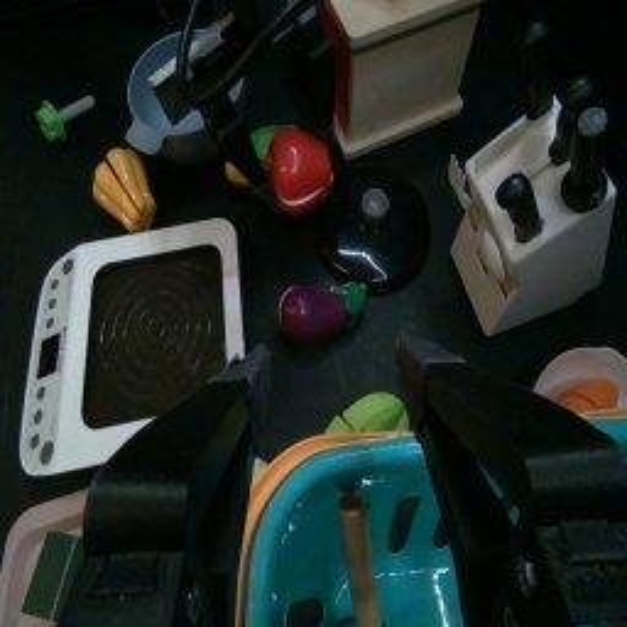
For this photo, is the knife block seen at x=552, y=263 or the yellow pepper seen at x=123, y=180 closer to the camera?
the knife block
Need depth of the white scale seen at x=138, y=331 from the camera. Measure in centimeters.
32.7 centimeters
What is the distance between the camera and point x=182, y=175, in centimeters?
43.7 centimeters
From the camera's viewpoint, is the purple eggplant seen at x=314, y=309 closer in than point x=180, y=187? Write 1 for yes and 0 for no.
1
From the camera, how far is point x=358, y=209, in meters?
0.389 meters
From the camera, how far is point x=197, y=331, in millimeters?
326 millimeters
